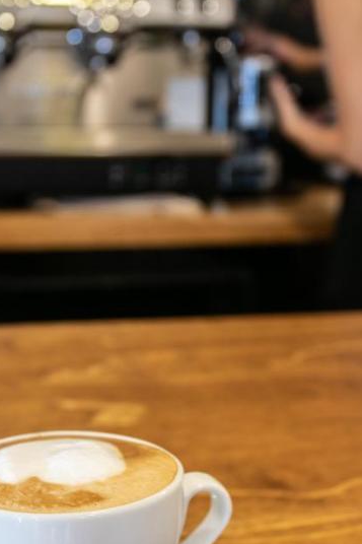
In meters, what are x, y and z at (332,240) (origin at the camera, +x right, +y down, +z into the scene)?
(0.37, -0.08, 2.53)

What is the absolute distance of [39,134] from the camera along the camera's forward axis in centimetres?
255

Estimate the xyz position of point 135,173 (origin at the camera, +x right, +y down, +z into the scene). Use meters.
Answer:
(-0.12, -0.25, 2.59)

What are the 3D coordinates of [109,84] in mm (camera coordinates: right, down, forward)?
(-182, -471, 2609)

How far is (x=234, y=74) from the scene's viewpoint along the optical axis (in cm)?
276

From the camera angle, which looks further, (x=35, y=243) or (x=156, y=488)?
(x=35, y=243)

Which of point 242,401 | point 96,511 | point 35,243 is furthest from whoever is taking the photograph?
point 35,243

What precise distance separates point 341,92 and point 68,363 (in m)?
1.27

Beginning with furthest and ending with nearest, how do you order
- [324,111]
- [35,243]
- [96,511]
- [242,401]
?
[324,111]
[35,243]
[242,401]
[96,511]

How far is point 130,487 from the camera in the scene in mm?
472

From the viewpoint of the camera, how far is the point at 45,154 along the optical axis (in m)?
2.54

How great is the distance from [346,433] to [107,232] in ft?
5.30

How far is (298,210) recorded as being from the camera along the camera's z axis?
263cm

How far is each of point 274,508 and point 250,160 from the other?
2.15 m

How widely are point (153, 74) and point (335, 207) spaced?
1.87 feet

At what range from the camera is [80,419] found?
0.90 meters

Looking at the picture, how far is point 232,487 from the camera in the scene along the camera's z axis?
759 mm

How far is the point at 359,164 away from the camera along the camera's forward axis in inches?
88.3

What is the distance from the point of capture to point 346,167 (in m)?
2.32

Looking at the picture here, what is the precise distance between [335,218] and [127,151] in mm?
539

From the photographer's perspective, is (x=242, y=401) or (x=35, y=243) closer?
(x=242, y=401)

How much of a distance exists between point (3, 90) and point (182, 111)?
1.48 ft
